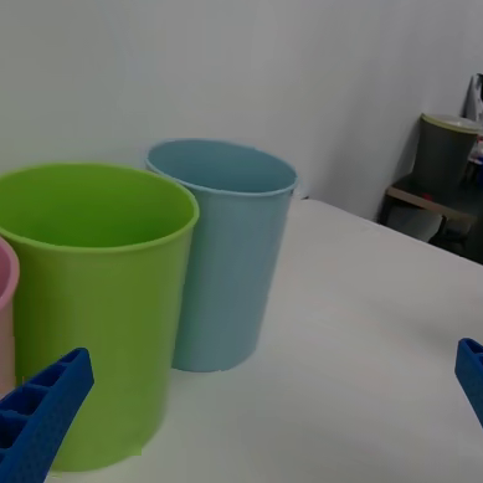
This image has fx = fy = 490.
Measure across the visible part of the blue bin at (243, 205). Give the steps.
Real size ~ 25.6 cm
Edges: (217, 142), (247, 357)
Size in the image = sqrt((247 - 217)**2 + (357 - 142)**2) = 217 px
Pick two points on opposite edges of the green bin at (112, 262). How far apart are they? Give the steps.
Real size ~ 26.0 cm
Edges: (79, 164), (141, 445)
Size in the image = sqrt((141 - 79)**2 + (445 - 164)**2) = 288 px
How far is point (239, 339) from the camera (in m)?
0.546
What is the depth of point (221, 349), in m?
0.537
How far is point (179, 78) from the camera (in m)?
0.612
